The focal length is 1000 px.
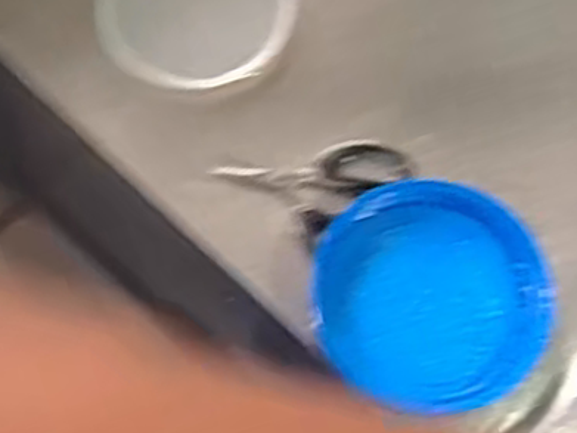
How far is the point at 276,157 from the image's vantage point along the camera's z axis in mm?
585

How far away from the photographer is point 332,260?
52.5 centimetres

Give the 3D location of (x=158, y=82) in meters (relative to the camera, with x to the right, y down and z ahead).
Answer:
(-0.077, -0.079, 0.592)

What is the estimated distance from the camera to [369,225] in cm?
53.0

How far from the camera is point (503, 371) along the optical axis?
0.518 metres

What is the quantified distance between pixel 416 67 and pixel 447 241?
0.114 m

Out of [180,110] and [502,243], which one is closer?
[502,243]

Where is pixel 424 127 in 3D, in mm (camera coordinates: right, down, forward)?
(76, -50, 580)

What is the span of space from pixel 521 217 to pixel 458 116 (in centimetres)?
7.2

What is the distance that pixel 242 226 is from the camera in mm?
545

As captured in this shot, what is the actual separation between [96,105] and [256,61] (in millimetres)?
96

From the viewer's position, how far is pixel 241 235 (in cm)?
54.3

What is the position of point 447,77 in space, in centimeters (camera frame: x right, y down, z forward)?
(9.1, -7.9, 59.1)

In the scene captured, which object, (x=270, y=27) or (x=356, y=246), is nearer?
(x=356, y=246)

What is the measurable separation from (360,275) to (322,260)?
2.2cm

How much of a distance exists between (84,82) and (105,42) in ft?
0.085

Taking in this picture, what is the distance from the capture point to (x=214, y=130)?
23.25 inches

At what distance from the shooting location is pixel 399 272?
0.534 metres

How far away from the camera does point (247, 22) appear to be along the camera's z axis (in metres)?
0.596
